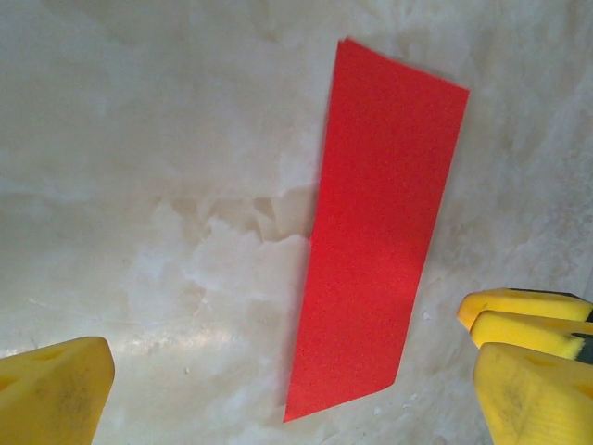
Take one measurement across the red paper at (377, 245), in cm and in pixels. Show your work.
Actual span ≈ 20.8 cm
Edges: (356, 397), (403, 65)
Span in the image = √((403 - 356)² + (397 - 65)²) = 335 px
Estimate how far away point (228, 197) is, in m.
0.15
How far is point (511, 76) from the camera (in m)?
0.27
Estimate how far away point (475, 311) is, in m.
0.20
